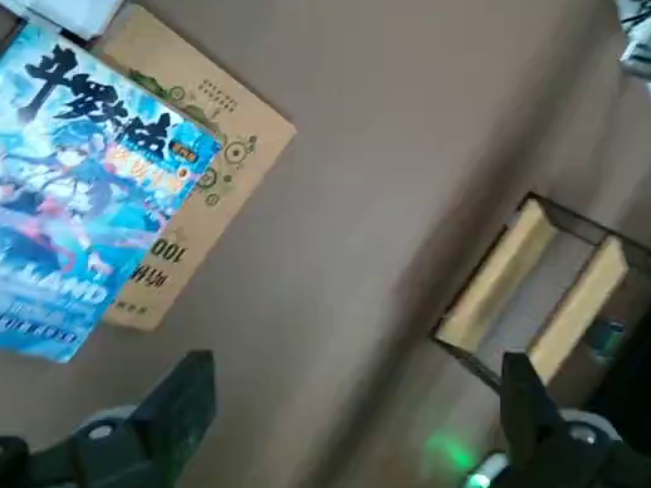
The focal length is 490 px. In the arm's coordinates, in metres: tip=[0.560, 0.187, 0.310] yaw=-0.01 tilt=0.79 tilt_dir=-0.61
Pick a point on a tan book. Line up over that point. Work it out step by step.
Tan book: pixel (137, 45)
Going straight down, the gripper lands at: (128, 121)
Gap right in the image ~ 0.023 m
Gap up in the image ~ 0.045 m
Image right, in the arm's axes = (cos(yaw), sin(yaw)) = (cos(-0.01), sin(-0.01)) = (1.000, -0.010)
Image up, in the arm's axes = (-sin(yaw), cos(yaw)) = (0.010, 1.000)
Move = gap right * image right + gap up * image up = 0.023 * (1.000, -0.010) + 0.045 * (0.010, 1.000) = (0.023, 0.045) m
Target = tip + move = (0.560, 0.187) + (0.023, 0.045) = (0.583, 0.232) m
Length of the move = sqrt(0.023**2 + 0.045**2) = 0.051 m
Already lined up (within 0.02 m)? 0.051 >= 0.02, so no
